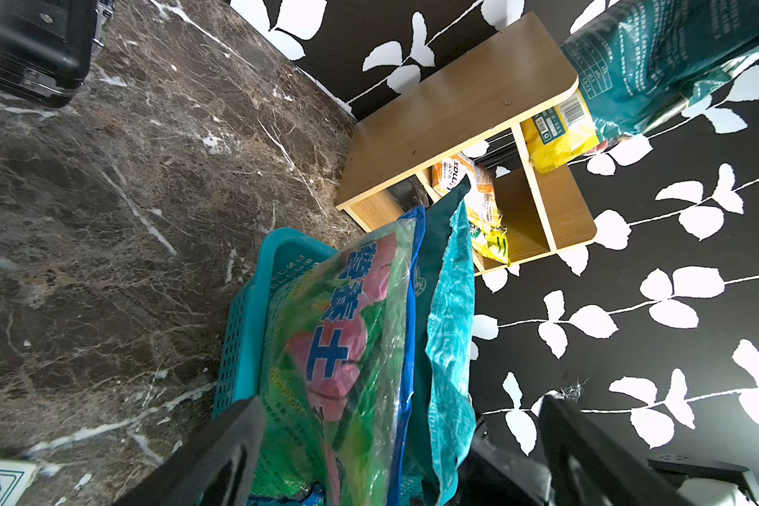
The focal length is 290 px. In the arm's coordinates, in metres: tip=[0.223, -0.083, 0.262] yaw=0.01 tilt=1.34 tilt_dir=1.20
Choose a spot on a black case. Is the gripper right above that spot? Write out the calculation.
Black case: pixel (66, 25)
Where the gripper would land: (102, 450)
Offset right in the picture: about -0.160 m
Offset up in the picture: about 0.223 m
Picture right, in the arm's axes = (cos(yaw), sin(yaw)) = (cos(0.01), sin(0.01)) = (1.000, 0.010)
Picture up, in the arm's axes = (-sin(yaw), cos(yaw)) = (-0.010, 1.000)
Move = offset right * picture right + offset up * picture up = -0.160 * (1.000, 0.010) + 0.223 * (-0.010, 1.000) = (-0.162, 0.221) m
New position = tip + move = (0.223, -0.083) + (-0.162, 0.221) = (0.061, 0.138) m
Distance to move = sqrt((-0.162)^2 + 0.221^2) = 0.274 m
Lined up (within 0.02 m)? 0.274 >= 0.02, so no
